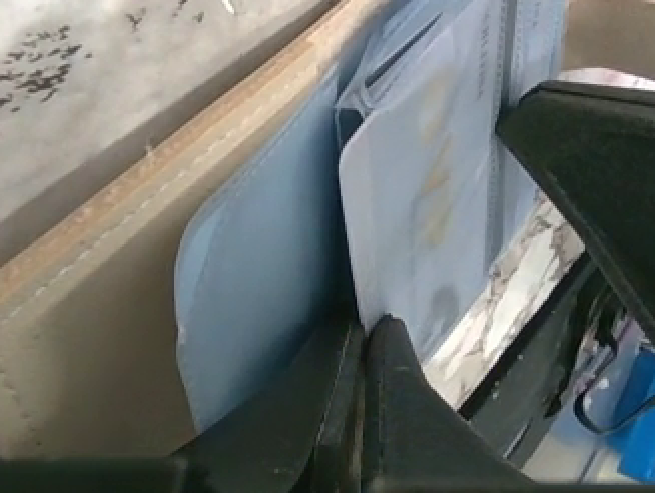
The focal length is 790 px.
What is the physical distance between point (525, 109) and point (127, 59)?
94 mm

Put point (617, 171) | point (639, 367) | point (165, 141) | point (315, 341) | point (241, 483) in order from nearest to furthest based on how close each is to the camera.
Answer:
1. point (241, 483)
2. point (165, 141)
3. point (315, 341)
4. point (617, 171)
5. point (639, 367)

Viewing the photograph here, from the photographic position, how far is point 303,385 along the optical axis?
0.105m

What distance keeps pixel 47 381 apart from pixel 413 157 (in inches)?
2.78

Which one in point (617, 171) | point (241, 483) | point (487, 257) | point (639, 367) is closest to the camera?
point (241, 483)

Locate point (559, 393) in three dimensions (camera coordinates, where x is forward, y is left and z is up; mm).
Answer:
(435, -132, -83)

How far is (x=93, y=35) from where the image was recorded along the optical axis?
8.3 centimetres

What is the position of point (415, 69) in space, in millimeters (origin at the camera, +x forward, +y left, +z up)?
(122, -14, 28)

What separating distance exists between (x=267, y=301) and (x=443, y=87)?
4.9cm

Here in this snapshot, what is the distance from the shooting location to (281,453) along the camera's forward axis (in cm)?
8.3

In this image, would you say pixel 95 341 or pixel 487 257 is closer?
pixel 95 341

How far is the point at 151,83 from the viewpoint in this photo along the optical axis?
92 mm

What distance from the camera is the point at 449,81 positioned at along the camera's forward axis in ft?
0.439

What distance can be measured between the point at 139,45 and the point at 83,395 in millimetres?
40

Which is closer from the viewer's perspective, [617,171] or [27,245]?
[27,245]

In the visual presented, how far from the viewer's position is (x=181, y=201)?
95mm

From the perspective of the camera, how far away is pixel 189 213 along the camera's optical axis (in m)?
0.096

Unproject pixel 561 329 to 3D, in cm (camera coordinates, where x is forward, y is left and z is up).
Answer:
(38.3, -11.7, -4.1)

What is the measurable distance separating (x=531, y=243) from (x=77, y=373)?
20.6cm

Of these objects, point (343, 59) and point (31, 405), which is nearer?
point (31, 405)

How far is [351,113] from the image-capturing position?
113mm

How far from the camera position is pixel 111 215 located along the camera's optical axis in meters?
0.088

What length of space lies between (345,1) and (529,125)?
60 mm
